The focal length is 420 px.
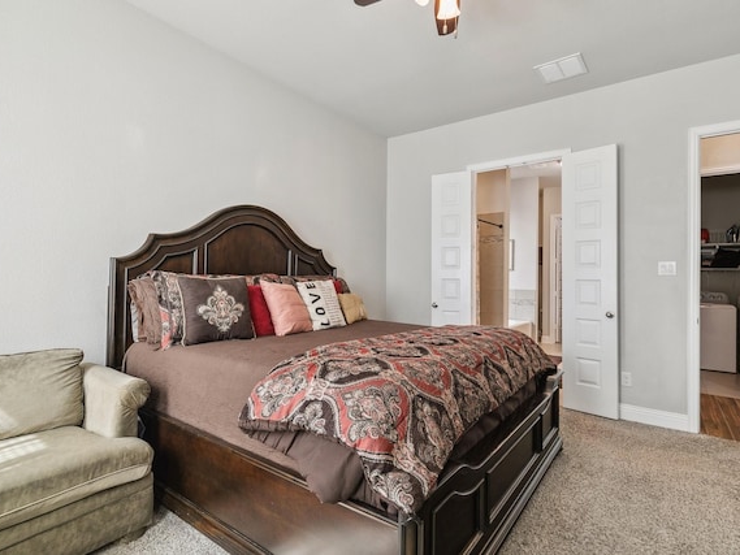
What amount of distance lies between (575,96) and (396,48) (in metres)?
1.77

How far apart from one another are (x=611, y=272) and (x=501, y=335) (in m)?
1.70

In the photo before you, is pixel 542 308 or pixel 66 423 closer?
pixel 66 423

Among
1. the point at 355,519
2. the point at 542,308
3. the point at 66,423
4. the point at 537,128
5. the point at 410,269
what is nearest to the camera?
the point at 355,519

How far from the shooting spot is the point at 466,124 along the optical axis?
14.1ft

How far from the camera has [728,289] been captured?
5262mm

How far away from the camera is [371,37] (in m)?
2.83

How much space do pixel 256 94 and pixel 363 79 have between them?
88 centimetres

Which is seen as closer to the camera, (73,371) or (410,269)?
(73,371)

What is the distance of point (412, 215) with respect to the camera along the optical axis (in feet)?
15.5

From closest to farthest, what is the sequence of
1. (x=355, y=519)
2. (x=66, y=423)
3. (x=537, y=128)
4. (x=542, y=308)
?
(x=355, y=519) < (x=66, y=423) < (x=537, y=128) < (x=542, y=308)

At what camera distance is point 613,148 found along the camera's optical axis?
339 cm

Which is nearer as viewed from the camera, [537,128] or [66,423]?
[66,423]

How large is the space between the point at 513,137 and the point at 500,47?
1.18 meters

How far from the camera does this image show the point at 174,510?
2.02 meters

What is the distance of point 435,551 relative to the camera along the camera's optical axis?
134 cm

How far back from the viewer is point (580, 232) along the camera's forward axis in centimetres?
357

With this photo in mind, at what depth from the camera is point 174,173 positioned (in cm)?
286

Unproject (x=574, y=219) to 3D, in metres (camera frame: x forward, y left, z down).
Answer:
(3.60, -1.78, -0.51)

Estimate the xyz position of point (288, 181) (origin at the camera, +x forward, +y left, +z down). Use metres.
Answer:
(3.67, 0.72, -0.85)

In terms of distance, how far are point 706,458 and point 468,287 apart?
2228 millimetres

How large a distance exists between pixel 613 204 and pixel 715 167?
2.04 m

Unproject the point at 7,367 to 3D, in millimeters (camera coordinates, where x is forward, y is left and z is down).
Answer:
(1887, 1625, 402)
